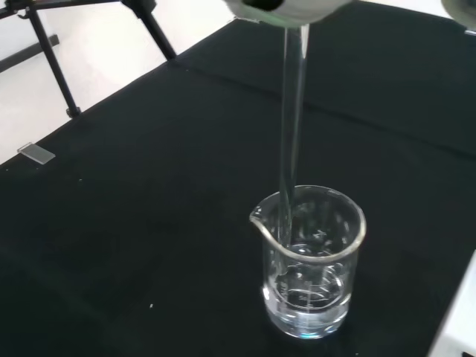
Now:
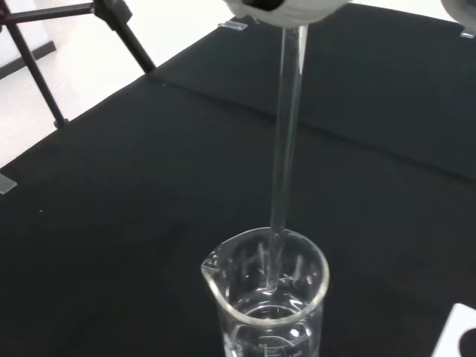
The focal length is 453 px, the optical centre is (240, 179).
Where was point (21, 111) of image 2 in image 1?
[24, 102]
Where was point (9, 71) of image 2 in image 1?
[11, 63]
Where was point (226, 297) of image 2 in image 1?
[270, 244]
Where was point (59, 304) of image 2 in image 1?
[104, 260]
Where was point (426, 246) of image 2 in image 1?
[438, 216]
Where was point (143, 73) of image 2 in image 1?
[165, 60]
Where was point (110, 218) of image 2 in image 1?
[145, 188]
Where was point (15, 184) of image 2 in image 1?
[54, 155]
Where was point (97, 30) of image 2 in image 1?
[99, 24]
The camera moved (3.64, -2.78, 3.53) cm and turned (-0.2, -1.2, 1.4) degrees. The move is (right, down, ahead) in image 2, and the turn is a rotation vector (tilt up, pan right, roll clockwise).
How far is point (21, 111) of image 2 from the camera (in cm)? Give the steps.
Match in image 1: (24, 102)
Lens distortion: small
With the camera's turn undone = (24, 102) rotated by (0.2, 1.2, -1.4) degrees = (34, 106)
Parallax in x = 34 − 21 = 13 px
Pixels from centre = 34 − 240 = -206 px
Depth = (focal length × move right − pixels from centre × move ahead) ÷ parallax = (453 × 3.64 − (-206) × 3.53) ÷ 13 = (1648.92 − (-727.18)) ÷ 13 = 2376.1 ÷ 13 = 182.8 cm
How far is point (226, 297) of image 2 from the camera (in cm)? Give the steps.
Match in image 1: (270, 244)
Lens distortion: small
With the camera's turn undone = (270, 244) rotated by (0.2, 1.2, -1.4) degrees = (281, 242)
Parallax in x = 281 − 226 = 55 px
Pixels from centre = 281 − 240 = 41 px
Depth = (focal length × move right − pixels from centre × move ahead) ÷ parallax = (453 × 3.64 − 41 × 3.53) ÷ 55 = (1648.92 − 144.73) ÷ 55 = 1504.19 ÷ 55 = 27.3 cm
